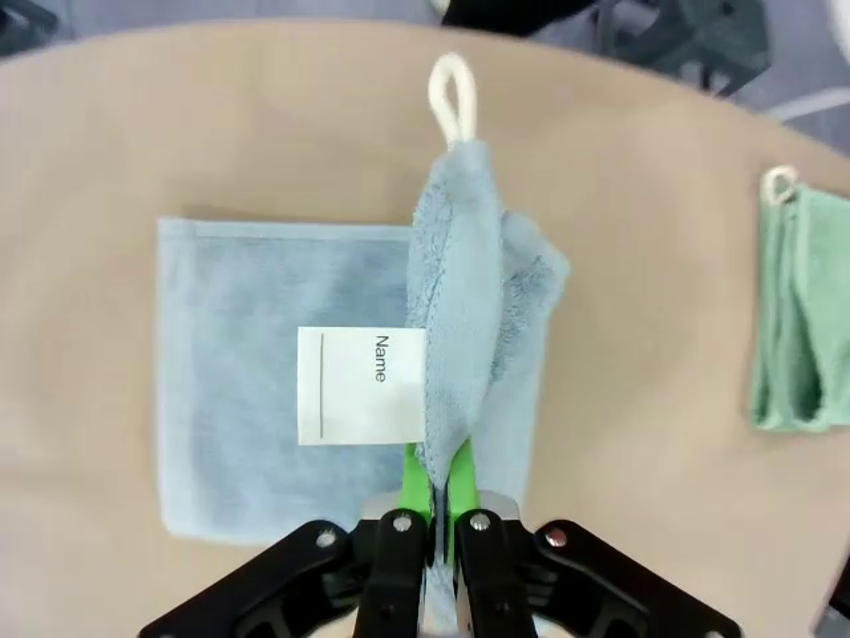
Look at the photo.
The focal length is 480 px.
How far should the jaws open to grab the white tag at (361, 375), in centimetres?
3.4
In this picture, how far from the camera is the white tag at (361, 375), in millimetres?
128
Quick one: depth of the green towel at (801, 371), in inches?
10.4
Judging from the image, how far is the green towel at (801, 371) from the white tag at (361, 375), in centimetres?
31.1
